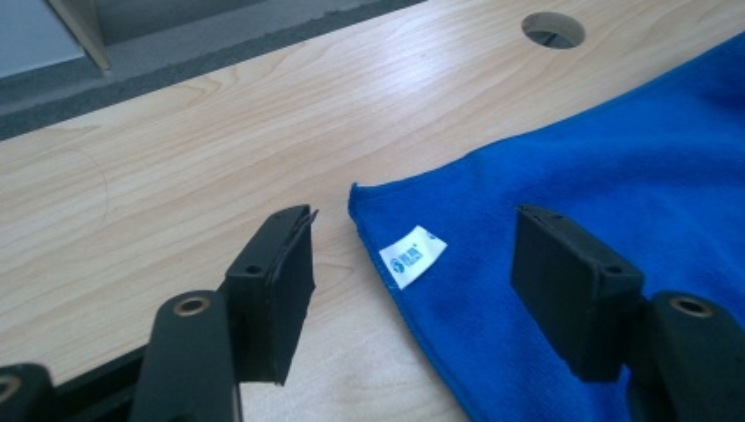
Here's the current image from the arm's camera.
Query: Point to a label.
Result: (413, 255)
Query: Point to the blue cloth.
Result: (614, 203)
